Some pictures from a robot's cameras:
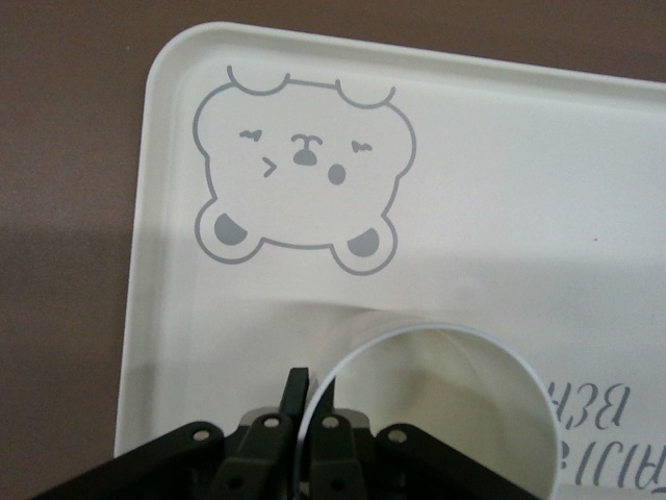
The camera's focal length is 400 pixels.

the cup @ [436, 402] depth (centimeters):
18.9
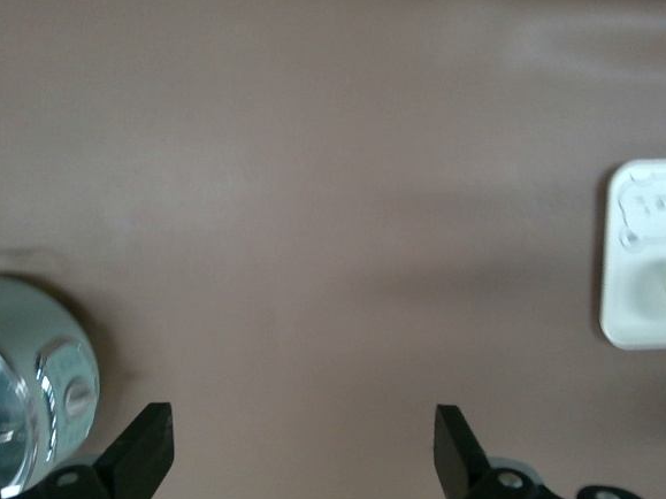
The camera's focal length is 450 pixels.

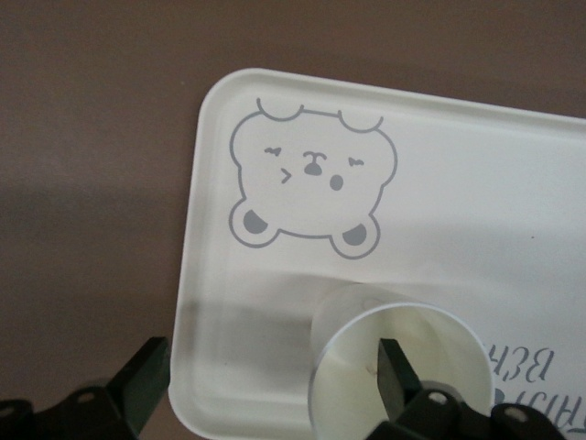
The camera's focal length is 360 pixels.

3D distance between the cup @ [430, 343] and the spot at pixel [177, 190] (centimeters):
17.5
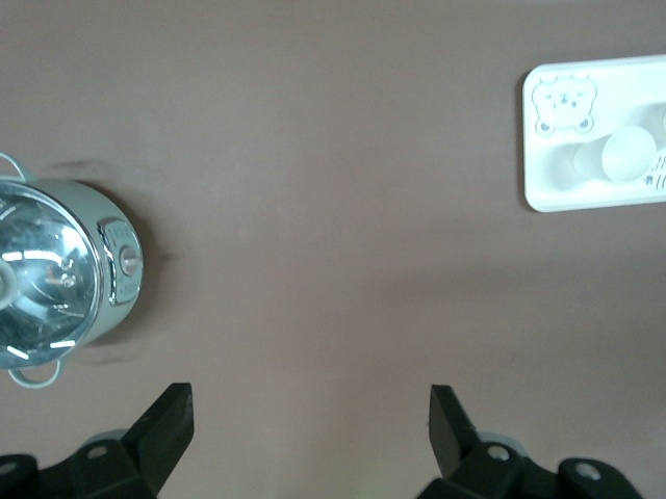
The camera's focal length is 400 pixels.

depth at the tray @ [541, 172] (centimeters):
63.5
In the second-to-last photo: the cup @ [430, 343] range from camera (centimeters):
20.2
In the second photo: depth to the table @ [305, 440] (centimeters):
55.1
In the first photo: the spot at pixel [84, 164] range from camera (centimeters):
18.2
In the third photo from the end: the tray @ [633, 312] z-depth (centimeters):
54.1
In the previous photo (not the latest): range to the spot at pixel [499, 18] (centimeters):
22.4
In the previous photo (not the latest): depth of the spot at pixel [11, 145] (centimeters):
21.0
